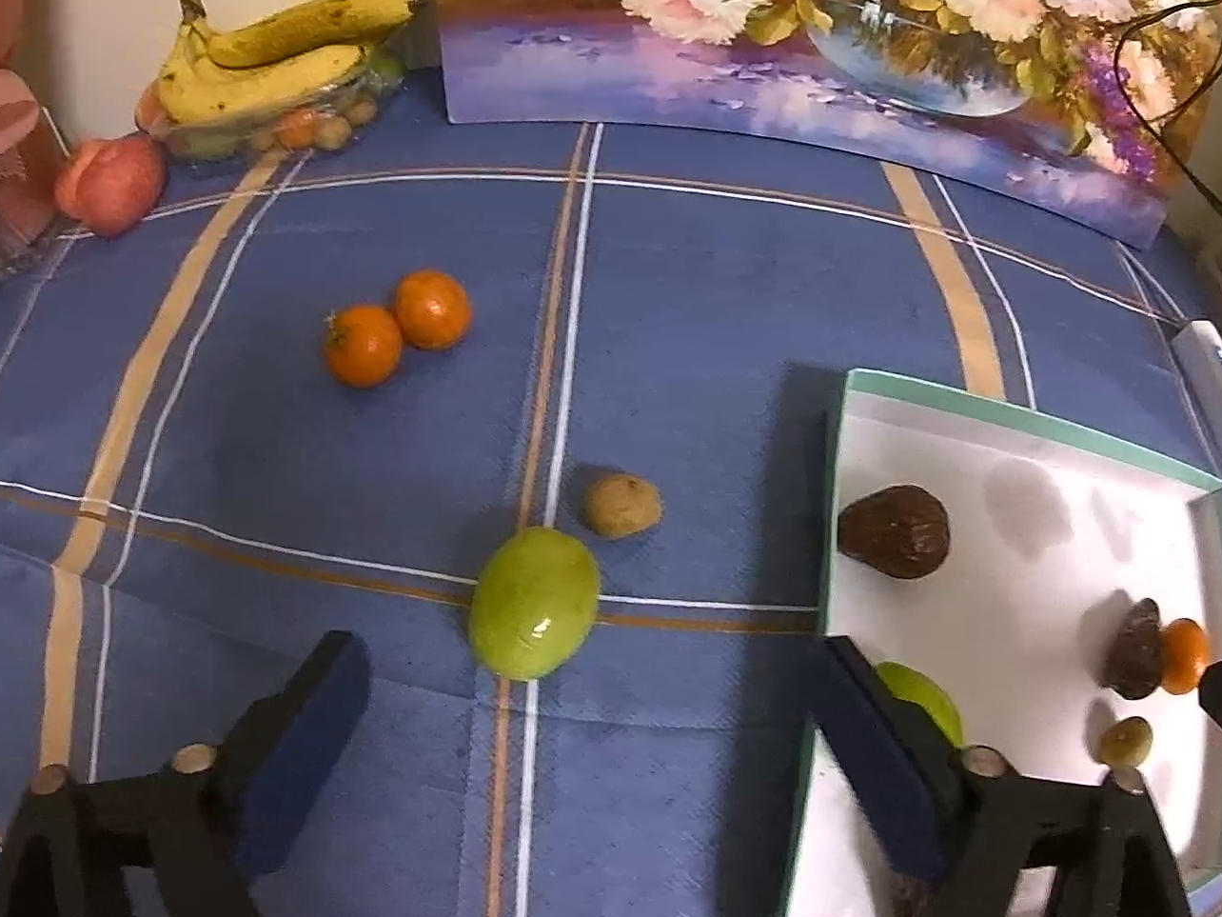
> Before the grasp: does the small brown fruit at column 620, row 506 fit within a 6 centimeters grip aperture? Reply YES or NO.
YES
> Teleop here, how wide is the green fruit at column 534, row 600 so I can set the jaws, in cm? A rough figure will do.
I'd estimate 4 centimeters.
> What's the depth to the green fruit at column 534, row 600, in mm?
About 172 millimeters.
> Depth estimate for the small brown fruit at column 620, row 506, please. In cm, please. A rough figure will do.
Close to 20 centimeters.
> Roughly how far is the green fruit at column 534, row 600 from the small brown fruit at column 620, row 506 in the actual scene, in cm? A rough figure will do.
They're about 5 centimeters apart.
